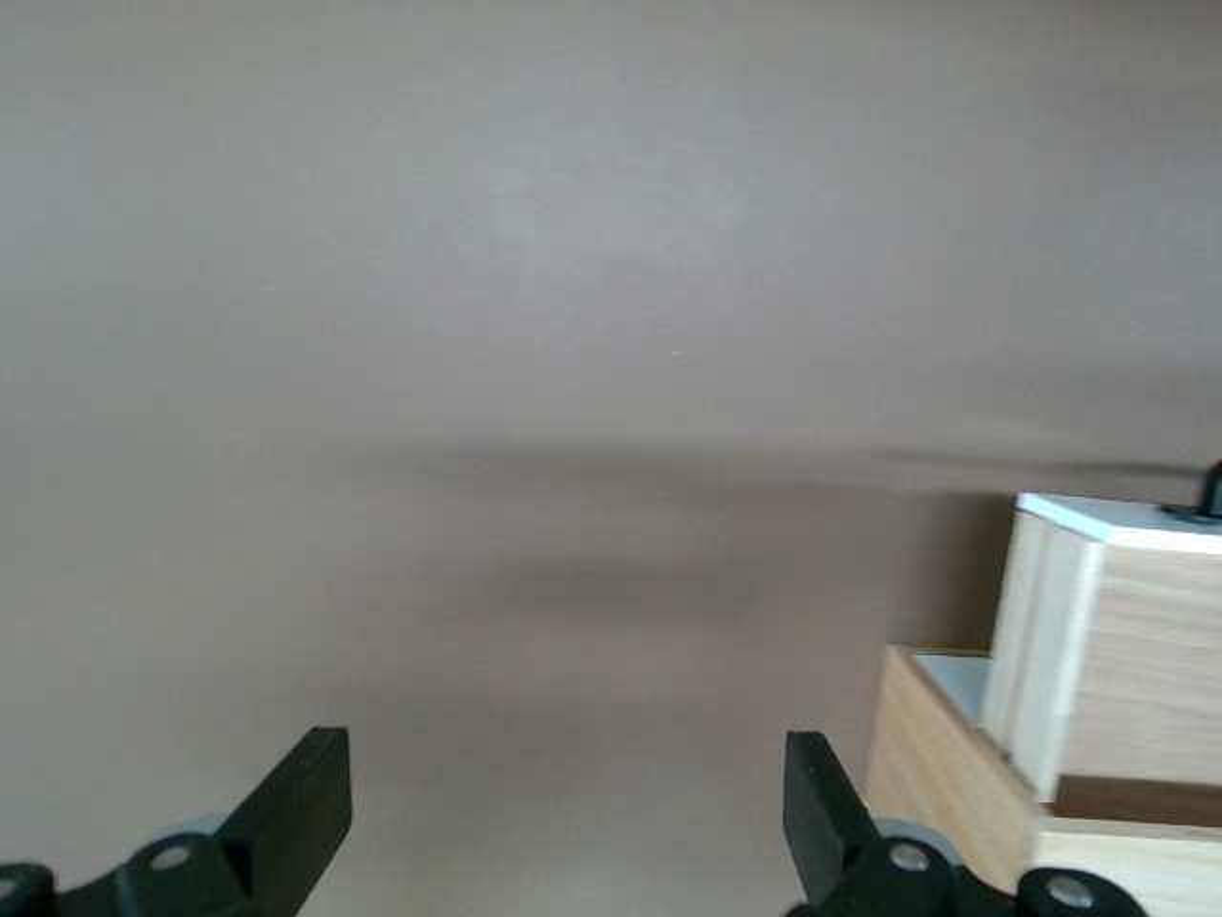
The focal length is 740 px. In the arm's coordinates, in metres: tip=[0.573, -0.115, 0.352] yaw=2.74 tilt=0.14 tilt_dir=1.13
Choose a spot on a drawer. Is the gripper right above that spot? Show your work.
Drawer: at (1117, 639)
Going straight down, the gripper lands at: (604, 439)
Gap right in the picture ≈ 0.259 m
Gap up in the picture ≈ -0.075 m
Picture right, in the arm's axes = (cos(yaw), sin(yaw)) = (cos(2.74), sin(2.74)) = (-0.920, 0.391)
Picture up, in the arm's axes = (-sin(yaw), cos(yaw)) = (-0.391, -0.920)
Move = gap right × picture right + gap up × picture up = 0.259 × (-0.920, 0.391) + (-0.075) × (-0.391, -0.920) = (-0.209, 0.170) m
New position = tip + move = (0.573, -0.115) + (-0.209, 0.170) = (0.364, 0.055) m
Distance to move = √((-0.209)² + 0.170²) = 0.269 m
Lined up (within 0.02 m)? 0.269 ≥ 0.02, so no
